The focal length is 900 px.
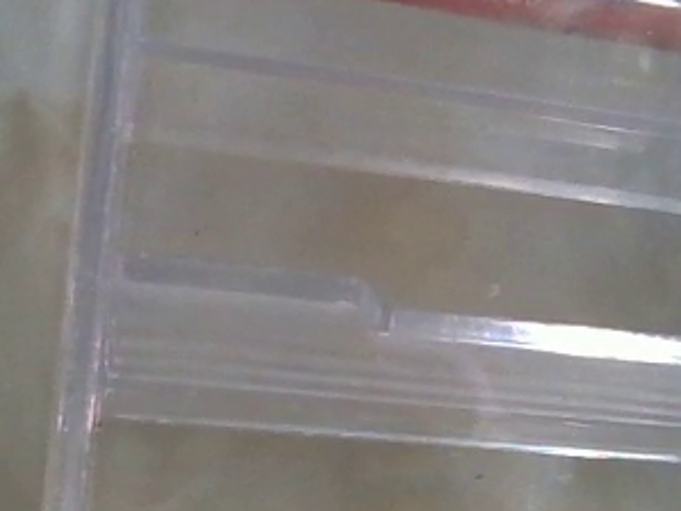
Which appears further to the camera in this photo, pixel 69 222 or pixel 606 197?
pixel 606 197

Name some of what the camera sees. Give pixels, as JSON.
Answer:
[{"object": "clear plastic tiered stand", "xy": [431, 427]}]

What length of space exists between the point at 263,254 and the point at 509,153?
4.0 centimetres

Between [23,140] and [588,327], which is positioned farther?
[588,327]

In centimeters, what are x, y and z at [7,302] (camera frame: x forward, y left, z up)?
(11.7, 4.5, -0.6)

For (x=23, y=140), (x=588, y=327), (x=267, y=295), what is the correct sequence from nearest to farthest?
1. (x=267, y=295)
2. (x=23, y=140)
3. (x=588, y=327)

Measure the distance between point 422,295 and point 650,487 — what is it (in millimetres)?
47

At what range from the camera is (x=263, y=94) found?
12.6 cm

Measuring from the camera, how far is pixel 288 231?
0.418 feet

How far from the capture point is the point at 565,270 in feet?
0.454

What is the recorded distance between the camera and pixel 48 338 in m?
0.119

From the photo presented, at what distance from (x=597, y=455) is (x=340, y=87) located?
0.221ft

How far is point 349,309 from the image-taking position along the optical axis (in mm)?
79

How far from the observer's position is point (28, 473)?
0.385 ft

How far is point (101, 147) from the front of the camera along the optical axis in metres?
0.121

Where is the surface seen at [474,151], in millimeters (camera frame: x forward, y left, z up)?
(135, -19, 15)

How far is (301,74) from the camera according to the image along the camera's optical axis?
0.125 m

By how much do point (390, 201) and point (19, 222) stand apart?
52 millimetres
